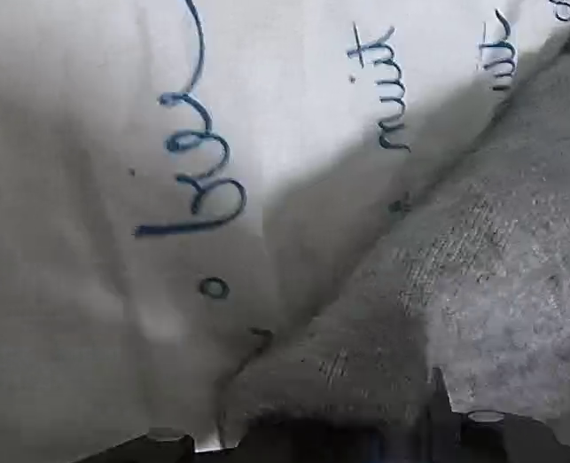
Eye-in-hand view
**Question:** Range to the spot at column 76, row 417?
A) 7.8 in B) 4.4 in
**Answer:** B) 4.4 in

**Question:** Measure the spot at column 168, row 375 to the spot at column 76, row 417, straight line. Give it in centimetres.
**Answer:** 2.1 cm.

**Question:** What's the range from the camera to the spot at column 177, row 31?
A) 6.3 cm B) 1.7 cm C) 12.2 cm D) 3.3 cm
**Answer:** C) 12.2 cm

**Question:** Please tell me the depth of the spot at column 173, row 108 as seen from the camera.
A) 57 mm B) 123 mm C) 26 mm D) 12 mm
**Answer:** B) 123 mm

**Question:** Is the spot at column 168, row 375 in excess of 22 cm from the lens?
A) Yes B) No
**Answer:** B) No

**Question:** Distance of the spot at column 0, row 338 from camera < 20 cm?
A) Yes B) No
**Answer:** A) Yes

